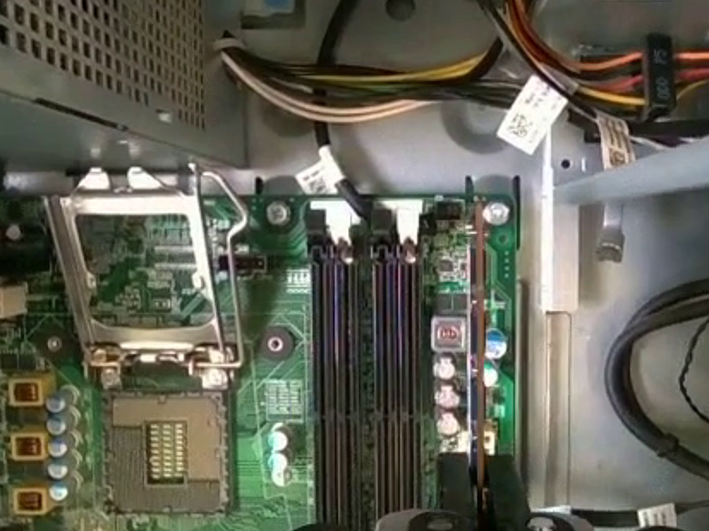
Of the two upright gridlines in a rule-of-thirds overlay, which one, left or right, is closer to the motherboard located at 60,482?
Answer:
left
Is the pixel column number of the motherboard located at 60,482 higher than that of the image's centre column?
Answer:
no
